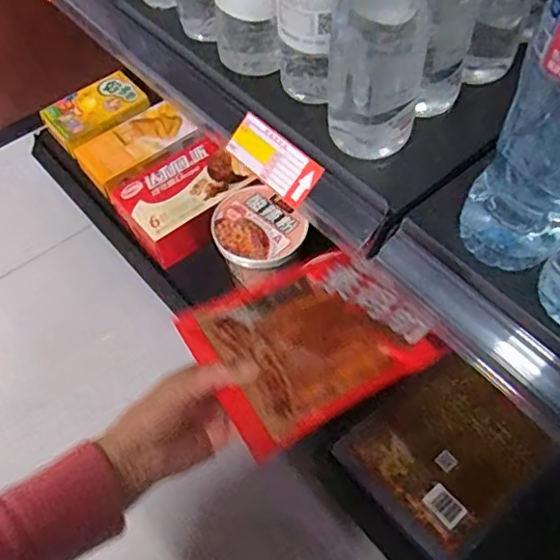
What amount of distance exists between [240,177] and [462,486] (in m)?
0.461

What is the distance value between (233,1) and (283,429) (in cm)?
33.1

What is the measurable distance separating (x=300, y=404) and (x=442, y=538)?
253mm

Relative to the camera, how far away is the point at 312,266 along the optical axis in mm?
564

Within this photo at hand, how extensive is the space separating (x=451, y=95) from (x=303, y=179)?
0.442ft

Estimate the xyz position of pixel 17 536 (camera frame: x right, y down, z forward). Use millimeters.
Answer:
(-169, 165, 370)

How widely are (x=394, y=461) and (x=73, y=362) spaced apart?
0.450 meters

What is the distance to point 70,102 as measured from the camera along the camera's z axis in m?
0.885

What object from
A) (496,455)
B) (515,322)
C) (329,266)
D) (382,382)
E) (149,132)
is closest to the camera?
(515,322)

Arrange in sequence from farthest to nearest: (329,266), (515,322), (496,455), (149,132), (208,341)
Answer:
(149,132), (496,455), (329,266), (208,341), (515,322)

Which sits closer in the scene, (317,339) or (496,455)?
(317,339)

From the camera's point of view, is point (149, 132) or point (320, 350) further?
point (149, 132)

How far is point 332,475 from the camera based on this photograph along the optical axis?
62.2 centimetres

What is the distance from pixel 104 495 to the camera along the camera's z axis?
409 mm

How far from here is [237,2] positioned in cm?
44.5

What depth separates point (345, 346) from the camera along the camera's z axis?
475 millimetres

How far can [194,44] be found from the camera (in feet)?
1.729

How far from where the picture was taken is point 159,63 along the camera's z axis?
0.554m

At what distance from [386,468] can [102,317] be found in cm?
43.5

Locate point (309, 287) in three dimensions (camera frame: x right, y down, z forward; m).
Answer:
(0.027, 0.007, 0.534)

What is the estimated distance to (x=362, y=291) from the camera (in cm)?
51.6

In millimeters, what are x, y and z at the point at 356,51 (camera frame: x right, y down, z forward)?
(52, -156, 391)

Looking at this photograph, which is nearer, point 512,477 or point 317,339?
point 317,339
